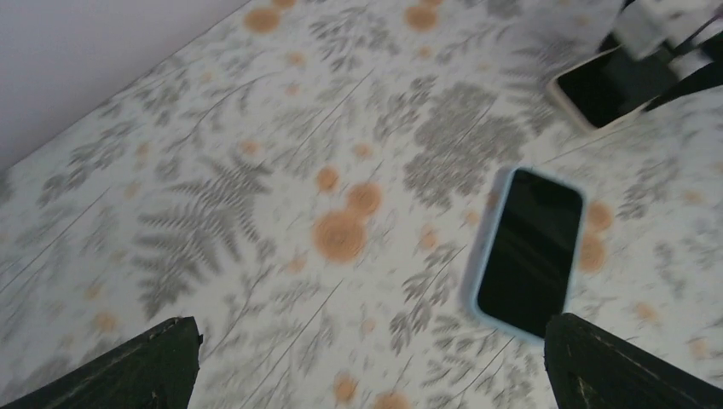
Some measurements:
Q1. What's the distance between the gripper's fingertips and the phone at [528, 255] (centimeters)? Reply in plain English.
A1. About 25.9 centimetres.

Q2. What's the forward offset of the light blue case at [523, 336] from the fingertips along the tool axis (centimeters)? Reply in plain English.
A2. Something like 15.0 centimetres.

Q3. Tell me whether the light blue case at [523, 336] is left or right of the end effector. Reply in plain English.
A3. Looks like right.

